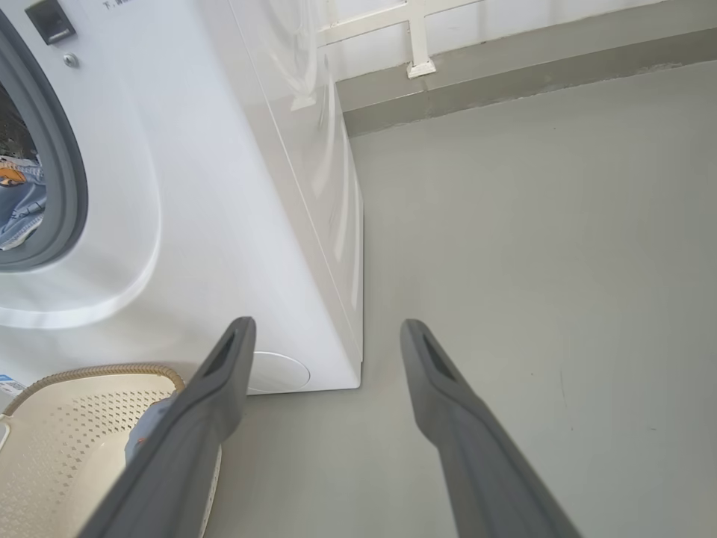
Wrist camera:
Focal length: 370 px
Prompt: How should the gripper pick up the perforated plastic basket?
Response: Grip it firmly by the rim and keep it level so nothing inside falls out.

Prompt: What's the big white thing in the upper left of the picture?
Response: It's a front-loading washing machine or dryer.

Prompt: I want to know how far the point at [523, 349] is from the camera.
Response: 46.9 centimetres.

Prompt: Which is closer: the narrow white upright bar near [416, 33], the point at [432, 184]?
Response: The point at [432, 184].

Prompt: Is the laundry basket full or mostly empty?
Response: The part of it in view is mostly empty, with just a bit of blue-grey cloth in it.

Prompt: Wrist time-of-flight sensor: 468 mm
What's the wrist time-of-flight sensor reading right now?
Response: It's reading 468 mm.

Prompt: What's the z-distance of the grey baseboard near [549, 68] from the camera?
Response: 84.8 centimetres.

